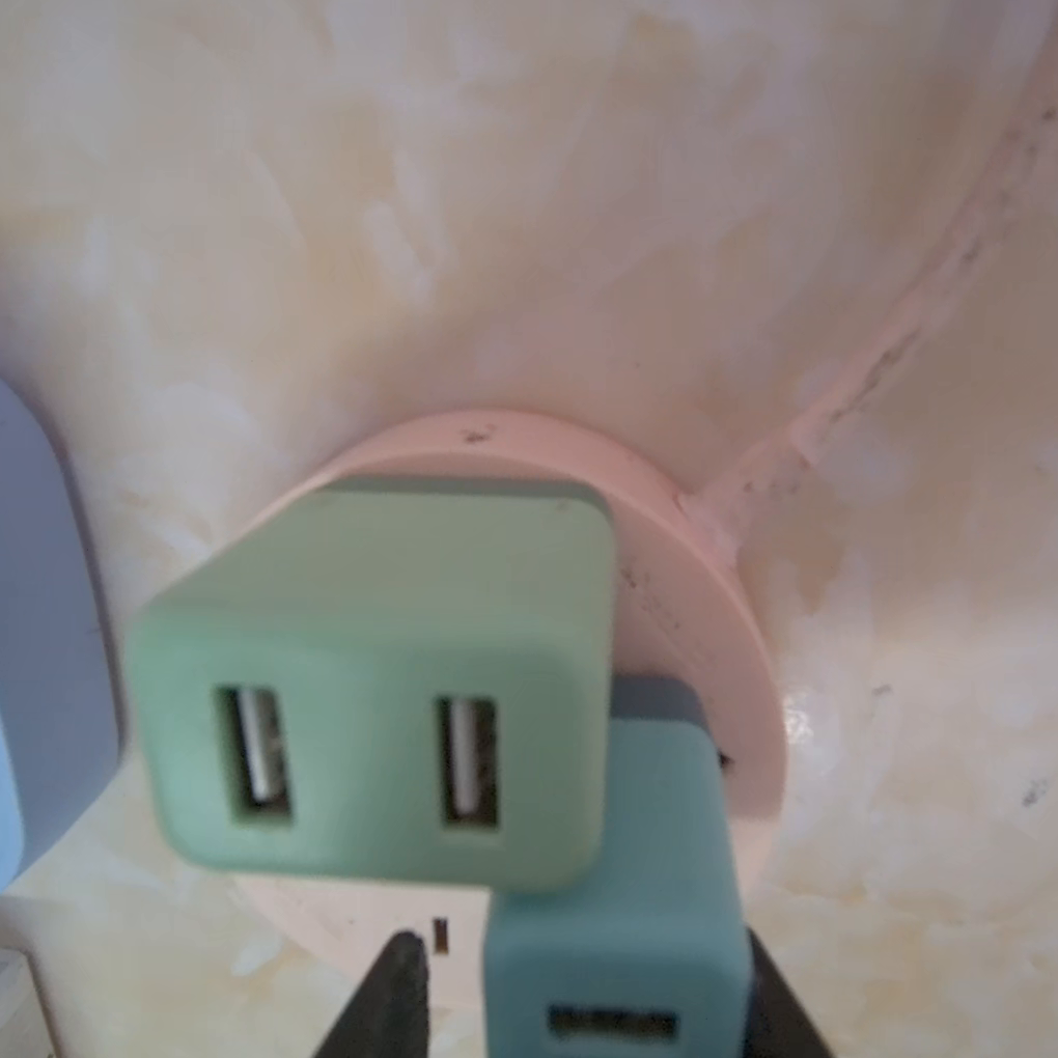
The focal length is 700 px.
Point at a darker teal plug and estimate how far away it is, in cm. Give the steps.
Position in the image: (612, 1027)
Edge pixels: (485, 936), (746, 936)
Size in pixels = 746 − 485 = 261 px
Actual size ≈ 2.4 cm
Depth = focal length × actual size ÷ size in pixels = 700 × 2.4 ÷ 261 = 6.4 cm
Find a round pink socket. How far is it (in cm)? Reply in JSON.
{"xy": [719, 617], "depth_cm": 10.1}
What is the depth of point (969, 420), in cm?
11.7
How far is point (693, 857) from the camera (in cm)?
7.2
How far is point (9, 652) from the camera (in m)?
0.116
